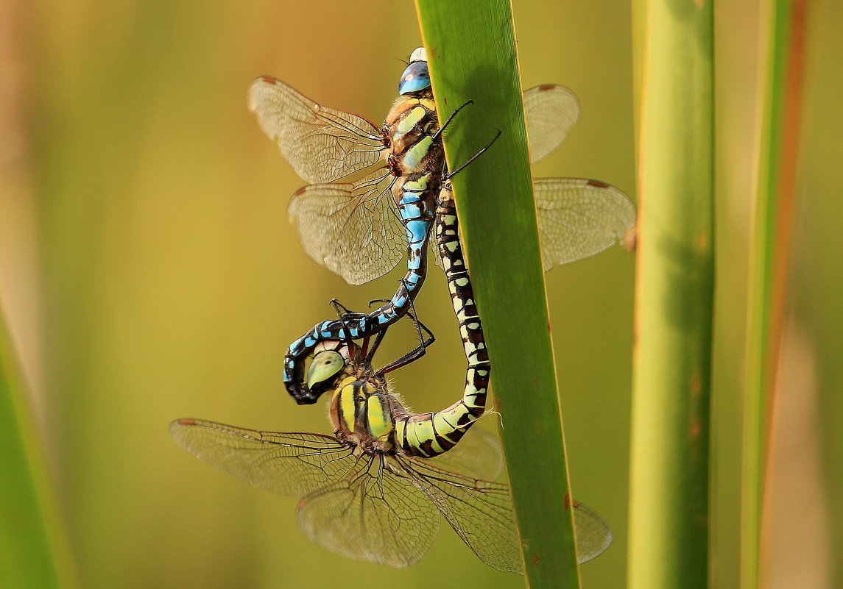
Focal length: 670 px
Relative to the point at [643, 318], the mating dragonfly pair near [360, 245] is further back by 1.1 in.
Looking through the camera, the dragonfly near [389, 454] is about 4.0 in away.
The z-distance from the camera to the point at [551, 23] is 5.1 in.
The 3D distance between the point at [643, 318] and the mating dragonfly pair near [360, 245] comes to 1.7 in.
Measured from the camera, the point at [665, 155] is 2.7 in away.
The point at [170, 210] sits 5.3 in from the camera.
